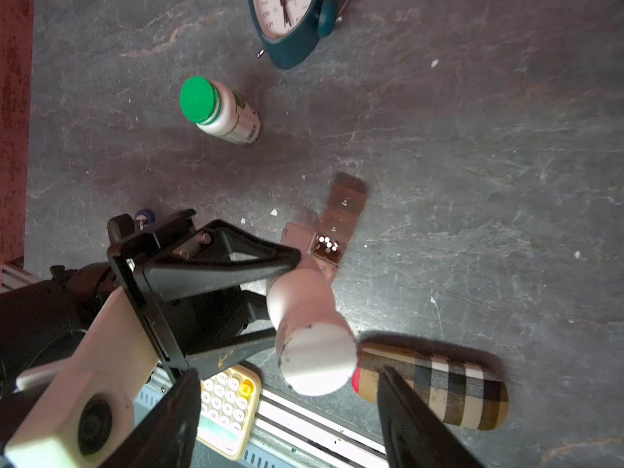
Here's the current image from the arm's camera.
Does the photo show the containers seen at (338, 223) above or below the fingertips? above
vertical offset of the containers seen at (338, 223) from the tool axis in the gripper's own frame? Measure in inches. down 1.8 inches
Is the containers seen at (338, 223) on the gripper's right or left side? right
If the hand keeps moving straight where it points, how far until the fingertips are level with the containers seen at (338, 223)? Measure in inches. roughly 8.9 inches
